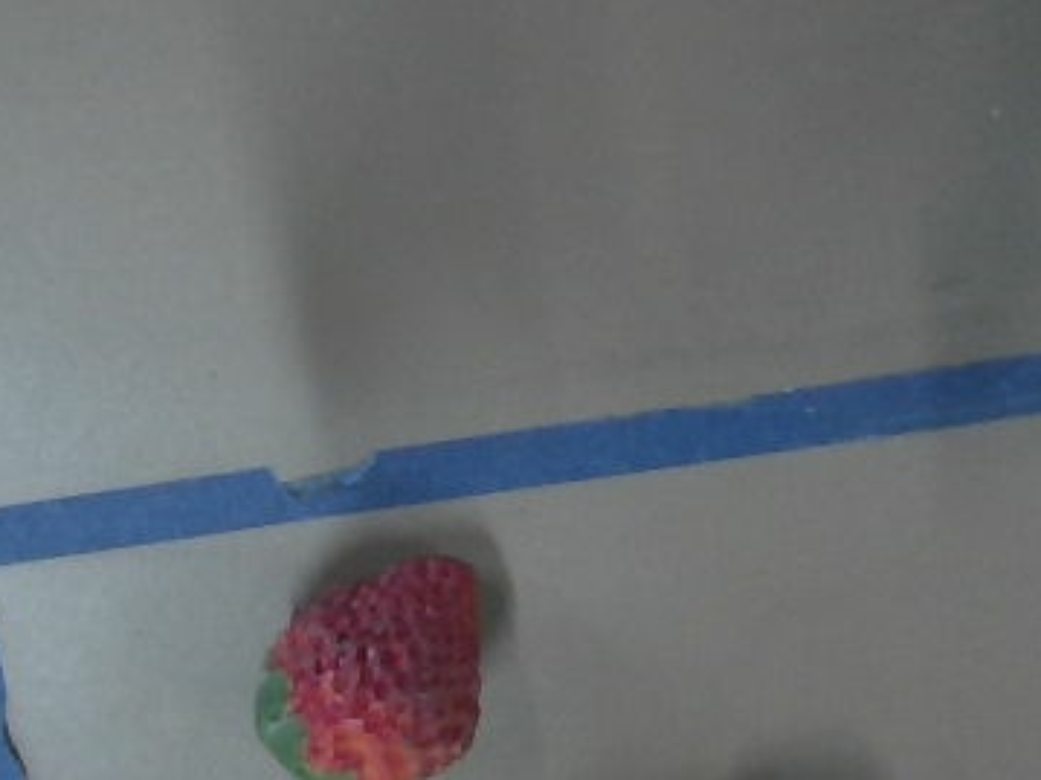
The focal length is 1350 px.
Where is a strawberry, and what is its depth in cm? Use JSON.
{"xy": [366, 706], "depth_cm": 18.9}
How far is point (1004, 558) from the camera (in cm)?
21.4
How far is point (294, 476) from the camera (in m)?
0.210
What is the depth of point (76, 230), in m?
0.199
